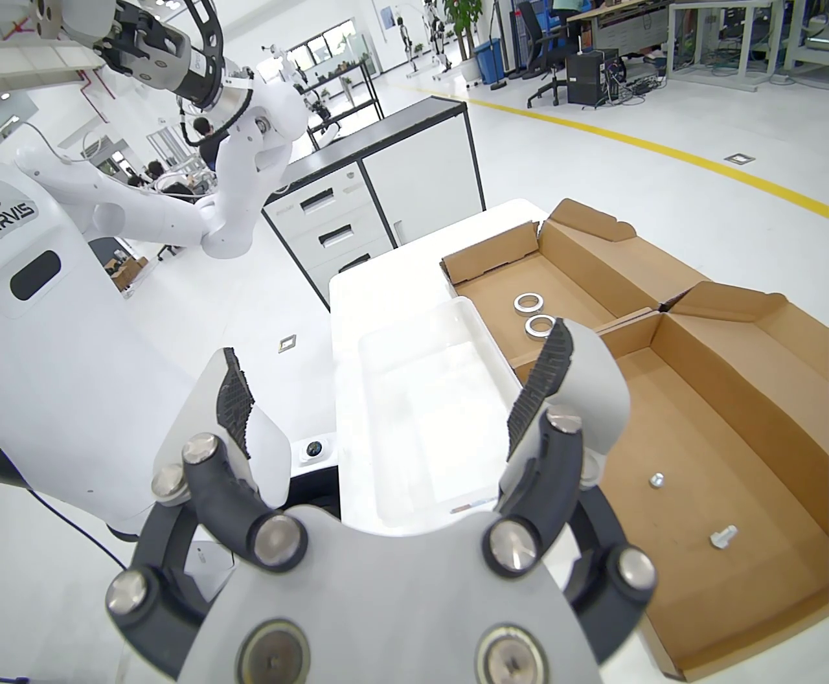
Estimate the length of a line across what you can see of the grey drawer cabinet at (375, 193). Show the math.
True span ≈ 74.0 cm
Edges: (287, 248), (471, 135)
Span in the image = √((471 - 287)² + (248 - 135)²) = 216 px
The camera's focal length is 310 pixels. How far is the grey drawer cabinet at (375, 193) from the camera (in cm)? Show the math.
Depth = focal length × true span / span in the image = 310 × 74.0 / 216 = 106.2 cm
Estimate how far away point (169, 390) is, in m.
0.425
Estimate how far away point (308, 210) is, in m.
1.059
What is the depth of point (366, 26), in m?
4.953
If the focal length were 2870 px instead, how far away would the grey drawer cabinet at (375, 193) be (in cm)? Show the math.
Depth = focal length × true span / span in the image = 2870 × 74.0 / 216 = 983.2 cm
